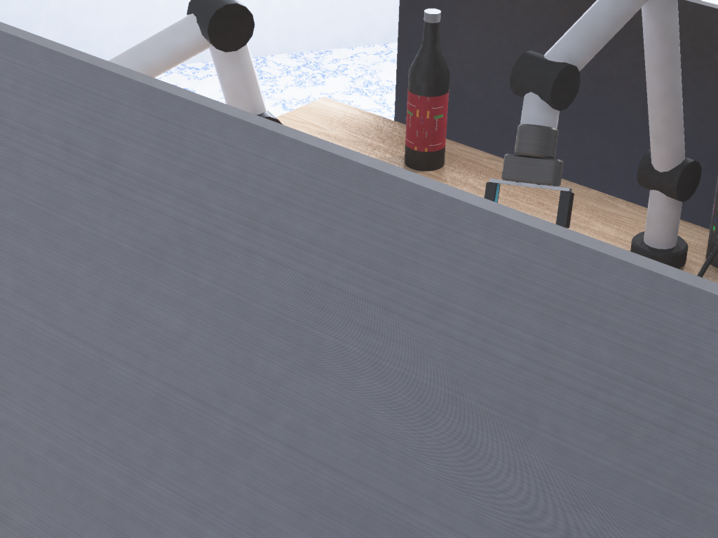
Looking through the camera, the bottle at x=428, y=101 is about 2.97 m away.
Checking the surface at x=82, y=164 against the surface at x=679, y=213, the one with less depth is the surface at x=82, y=164.
Of the surface at x=398, y=332 and the surface at x=412, y=111, the more distant from the viewpoint is the surface at x=412, y=111.
The distance separating the bottle at x=428, y=101 and the surface at x=412, y=111 is roughly 0.04 m.
Seen from the camera, the surface at x=674, y=111 lies at a depth of 2.56 m.
The surface at x=423, y=138 appears at a camera distance of 3.01 m.
The distance of the surface at x=398, y=332 from the surface at x=139, y=340 is about 0.44 m.
